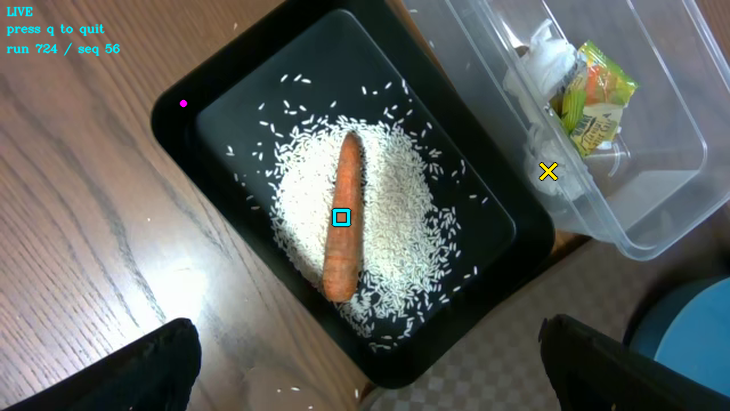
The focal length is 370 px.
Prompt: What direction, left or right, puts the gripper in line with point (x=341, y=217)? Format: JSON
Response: {"answer": "left"}

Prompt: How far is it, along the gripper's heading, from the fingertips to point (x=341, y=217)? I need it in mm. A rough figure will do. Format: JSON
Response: {"answer_mm": 178}

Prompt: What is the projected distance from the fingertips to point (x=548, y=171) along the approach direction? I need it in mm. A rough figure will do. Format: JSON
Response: {"answer_mm": 190}

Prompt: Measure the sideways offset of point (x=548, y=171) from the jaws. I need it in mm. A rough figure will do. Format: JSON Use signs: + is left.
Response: {"left_mm": -136}

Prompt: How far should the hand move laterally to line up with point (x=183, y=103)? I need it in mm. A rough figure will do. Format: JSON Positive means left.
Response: {"left_mm": 131}

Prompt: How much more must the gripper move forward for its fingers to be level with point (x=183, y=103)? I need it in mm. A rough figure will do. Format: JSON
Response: {"answer_mm": 197}

